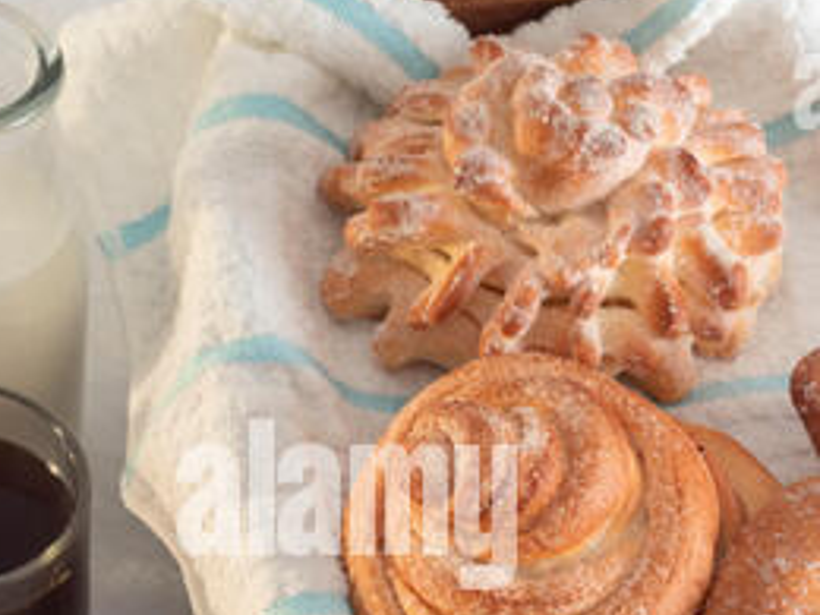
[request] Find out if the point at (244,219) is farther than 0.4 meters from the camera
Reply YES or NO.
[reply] YES.
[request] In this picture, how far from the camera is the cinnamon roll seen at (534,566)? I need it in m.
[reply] The distance between the lens and the cinnamon roll seen at (534,566) is 0.90 meters.
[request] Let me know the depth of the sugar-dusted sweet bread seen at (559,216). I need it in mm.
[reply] The depth of the sugar-dusted sweet bread seen at (559,216) is 964 millimeters.
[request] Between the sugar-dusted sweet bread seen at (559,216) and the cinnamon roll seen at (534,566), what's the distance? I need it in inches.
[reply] As the crow flies, the sugar-dusted sweet bread seen at (559,216) to the cinnamon roll seen at (534,566) is 5 inches.
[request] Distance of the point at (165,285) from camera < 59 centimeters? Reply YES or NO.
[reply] NO.
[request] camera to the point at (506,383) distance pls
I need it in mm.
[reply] The z-distance from the camera to the point at (506,383) is 915 millimeters.
